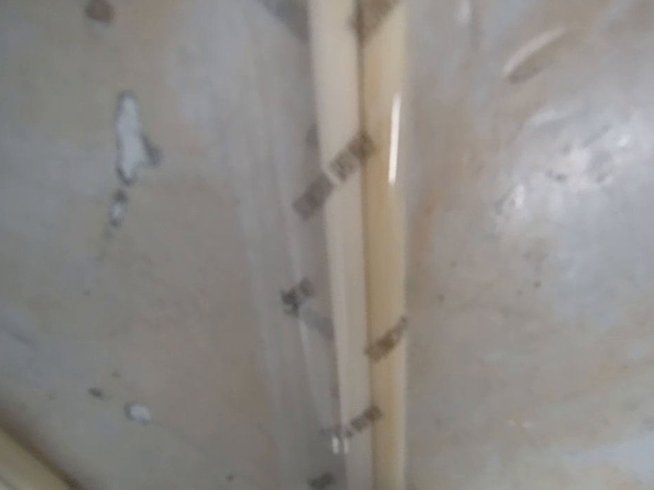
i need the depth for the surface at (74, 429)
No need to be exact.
3 in
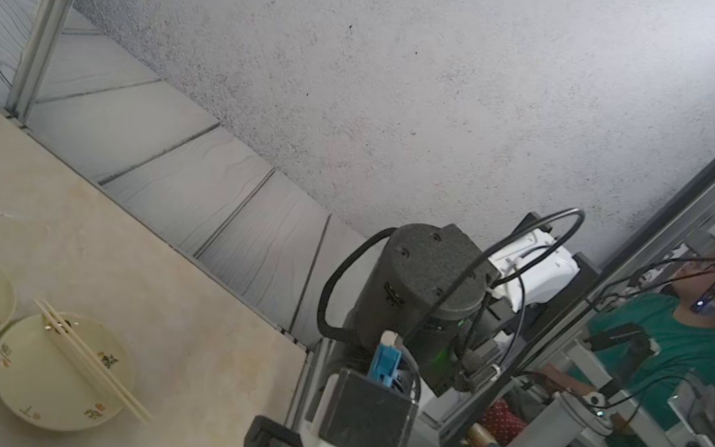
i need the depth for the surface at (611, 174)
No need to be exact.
30 in
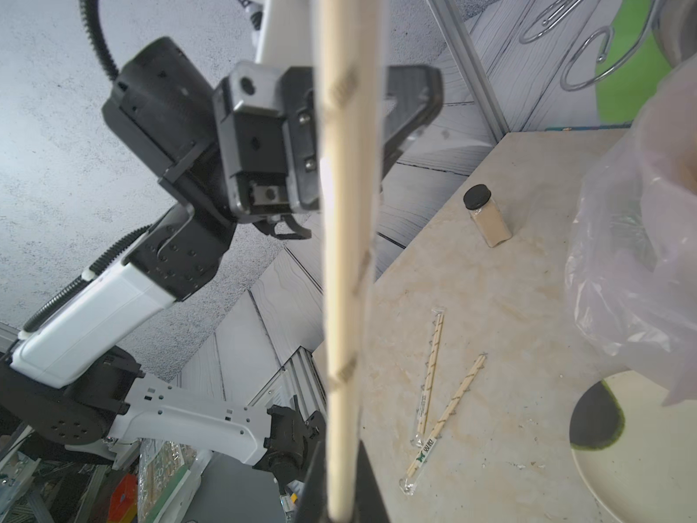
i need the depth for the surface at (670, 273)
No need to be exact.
7 in
